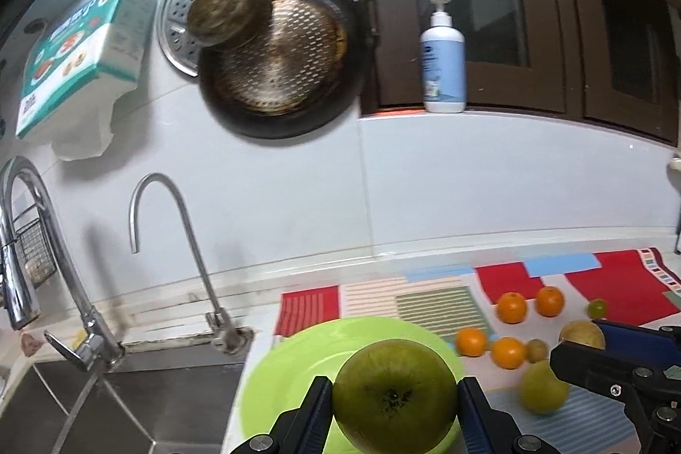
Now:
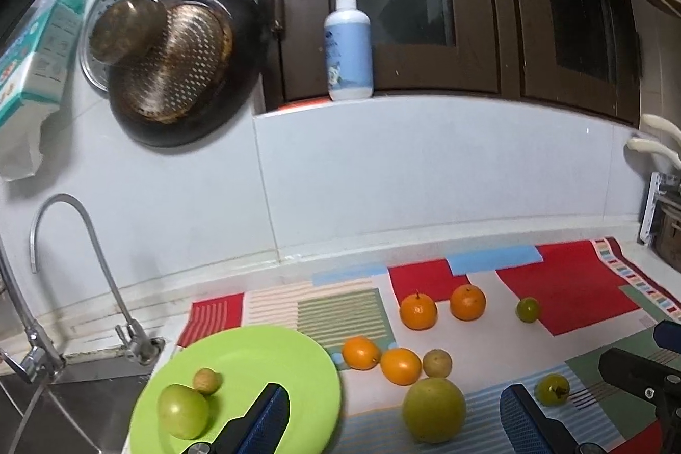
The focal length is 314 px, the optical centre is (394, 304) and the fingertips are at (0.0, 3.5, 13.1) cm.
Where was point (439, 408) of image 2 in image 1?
[554, 386]
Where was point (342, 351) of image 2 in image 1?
[455, 340]
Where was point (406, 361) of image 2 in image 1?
[514, 348]
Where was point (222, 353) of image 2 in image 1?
[342, 341]
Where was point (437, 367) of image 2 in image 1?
[540, 353]
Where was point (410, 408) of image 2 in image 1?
[528, 386]
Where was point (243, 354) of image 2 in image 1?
[361, 342]
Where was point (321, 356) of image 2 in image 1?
[437, 345]
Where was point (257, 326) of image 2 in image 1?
[361, 317]
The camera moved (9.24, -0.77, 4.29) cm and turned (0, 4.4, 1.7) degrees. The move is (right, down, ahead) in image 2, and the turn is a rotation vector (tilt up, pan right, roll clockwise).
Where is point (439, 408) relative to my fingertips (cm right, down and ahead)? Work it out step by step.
Same point in image 1: (554, 386)
Lens distortion: too large to triangulate
Depth by eye ≈ 20.8 cm
Right of the camera ≈ 3.1 cm
Down from the camera ≈ 7.3 cm
From the fingertips = (right, down, depth) - fingertips = (3.1, 7.3, 20.8) - (0.0, 3.5, 13.1) = (3.1, 3.8, 7.7) cm
Between the fingers? no
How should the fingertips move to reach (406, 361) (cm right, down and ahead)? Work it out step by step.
Same point in image 1: (514, 348)
Lens distortion: too large to triangulate
Depth by eye ≈ 27.0 cm
Right of the camera = (x - centre x) × depth / focal length = (406 - 394) × 27.0 / 314 = 1.0 cm
Down from the camera = (y - centre y) × depth / focal length = (361 - 304) × 27.0 / 314 = 4.9 cm
From the fingertips = (right, down, depth) - fingertips = (1.0, 4.9, 27.0) - (0.0, 3.5, 13.1) = (1.0, 1.4, 13.9) cm
Between the fingers? no
